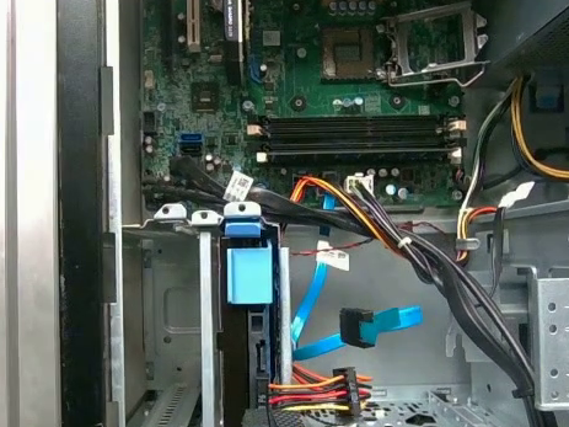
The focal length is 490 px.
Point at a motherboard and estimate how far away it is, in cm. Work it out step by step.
Position in the image: (274, 79)
Edge pixels: (143, 74), (453, 77)
Span in the image = √((453 - 143)² + (77 - 74)²) = 310 px
Real span ≈ 23.1 cm
Distance = focal length · real span / span in the image = 490 · 23.1 / 310 = 36.5 cm
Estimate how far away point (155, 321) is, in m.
0.385
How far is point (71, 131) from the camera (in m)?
0.216
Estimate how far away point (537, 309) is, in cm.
22.3
